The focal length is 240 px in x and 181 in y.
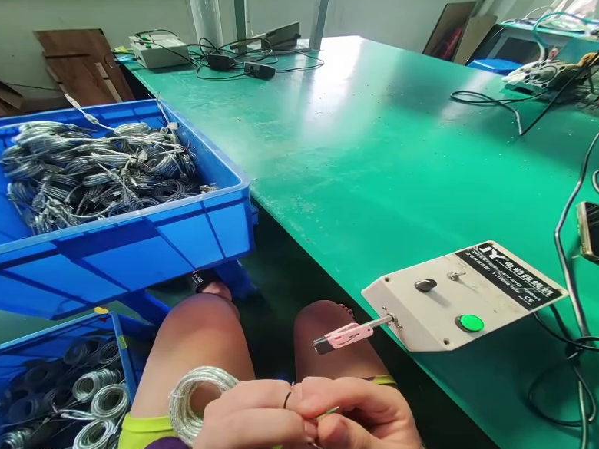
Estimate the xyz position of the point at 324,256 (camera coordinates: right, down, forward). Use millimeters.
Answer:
(32, 57, 321)

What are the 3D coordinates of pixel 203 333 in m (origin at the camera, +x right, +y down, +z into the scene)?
(-0.124, 0.186, 0.288)

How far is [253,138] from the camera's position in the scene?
0.531 metres

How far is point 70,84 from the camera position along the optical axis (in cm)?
172.4

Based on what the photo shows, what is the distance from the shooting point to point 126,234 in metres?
0.295

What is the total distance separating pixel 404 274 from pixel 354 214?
0.163m

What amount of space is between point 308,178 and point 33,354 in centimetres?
108.4

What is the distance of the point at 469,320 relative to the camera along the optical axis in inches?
8.28

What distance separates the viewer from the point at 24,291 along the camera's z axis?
11.71 inches

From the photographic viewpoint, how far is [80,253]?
0.280m

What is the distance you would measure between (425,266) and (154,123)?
2.336 feet

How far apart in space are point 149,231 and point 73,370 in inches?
34.04

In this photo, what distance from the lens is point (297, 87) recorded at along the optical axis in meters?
0.763

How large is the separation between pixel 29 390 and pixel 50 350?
0.740 ft

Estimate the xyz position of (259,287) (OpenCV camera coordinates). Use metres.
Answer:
(-0.165, 0.347, 0.963)

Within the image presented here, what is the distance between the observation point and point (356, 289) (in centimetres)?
29.0

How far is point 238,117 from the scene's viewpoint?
593 millimetres

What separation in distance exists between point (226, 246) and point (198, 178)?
0.855ft
